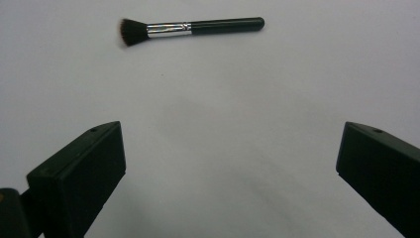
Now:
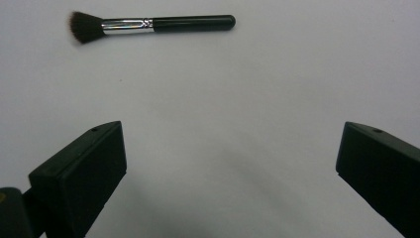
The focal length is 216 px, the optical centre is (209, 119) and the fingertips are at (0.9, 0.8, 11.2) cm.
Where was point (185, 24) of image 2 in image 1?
[219, 26]
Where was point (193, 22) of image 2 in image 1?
[226, 24]
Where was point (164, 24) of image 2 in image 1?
[201, 26]
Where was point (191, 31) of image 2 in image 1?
[224, 32]
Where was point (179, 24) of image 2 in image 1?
[214, 26]
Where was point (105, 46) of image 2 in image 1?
[147, 48]
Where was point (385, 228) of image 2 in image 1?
out of view
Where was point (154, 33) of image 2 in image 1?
[191, 35]
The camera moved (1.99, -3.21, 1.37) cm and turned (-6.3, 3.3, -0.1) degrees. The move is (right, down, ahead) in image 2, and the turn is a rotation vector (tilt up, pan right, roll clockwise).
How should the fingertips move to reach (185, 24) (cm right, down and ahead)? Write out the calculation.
In image 1: (219, 26)
Lens distortion: small
Corrected for the turn = (219, 26) rotated by (6.3, -3.3, 0.1) degrees = (207, -4)
Disparity in y = -4 - 24 = -28 px
Pixels from centre = -4 - 119 = -123 px
Depth = (focal length × move down - pixels from centre × move ahead) / disparity = (216 × (-3.21) - (-123) × 1.37) / (-28) = (-693.36 - (-168.51)) / (-28) = -524.85 / (-28) = 18.7 cm
Right of the camera = (x - centre x) × depth / focal length = (185 - 209) × 18.7 / 216 = -2.1 cm
Down from the camera = (y - centre y) × depth / focal length = (24 - 119) × 18.7 / 216 = -8.2 cm
From the fingertips = (right, down, depth) - fingertips = (-2.1, -8.2, 18.7) - (0.9, 0.8, 11.2) = (-3.0, -9.0, 7.5) cm
Between the fingers? no
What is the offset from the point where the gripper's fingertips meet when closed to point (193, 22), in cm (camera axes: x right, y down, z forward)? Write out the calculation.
In image 1: (226, 24)
Lens distortion: small
Corrected for the turn = (226, 24) rotated by (6.3, -3.3, 0.1) degrees = (214, -6)
Disparity in y = -6 - 22 = -28 px
Pixels from centre = -6 - 119 = -125 px
Depth = (focal length × move down - pixels from centre × move ahead) / disparity = (216 × (-3.21) - (-125) × 1.37) / (-28) = (-693.36 - (-171.25)) / (-28) = -522.11 / (-28) = 18.6 cm
Right of the camera = (x - centre x) × depth / focal length = (193 - 209) × 18.6 / 216 = -1.4 cm
Down from the camera = (y - centre y) × depth / focal length = (22 - 119) × 18.6 / 216 = -8.4 cm
From the fingertips = (right, down, depth) - fingertips = (-1.4, -8.4, 18.6) - (0.9, 0.8, 11.2) = (-2.3, -9.2, 7.4) cm
Between the fingers? no
